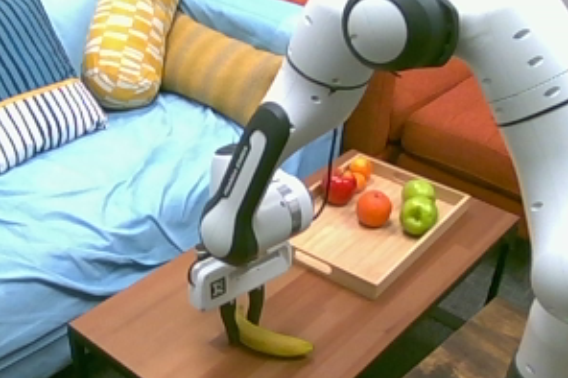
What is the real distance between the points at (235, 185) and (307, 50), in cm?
20.4
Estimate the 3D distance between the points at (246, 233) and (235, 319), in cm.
27.9
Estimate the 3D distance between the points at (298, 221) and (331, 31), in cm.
30.4
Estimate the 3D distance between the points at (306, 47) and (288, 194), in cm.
24.0
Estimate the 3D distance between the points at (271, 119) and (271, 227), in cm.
17.0
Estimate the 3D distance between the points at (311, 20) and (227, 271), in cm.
44.8
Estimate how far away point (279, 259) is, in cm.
128.7
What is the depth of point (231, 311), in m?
1.262
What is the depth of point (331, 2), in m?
0.888
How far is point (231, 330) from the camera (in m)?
1.288
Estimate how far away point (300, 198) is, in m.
1.106
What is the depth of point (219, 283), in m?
1.217
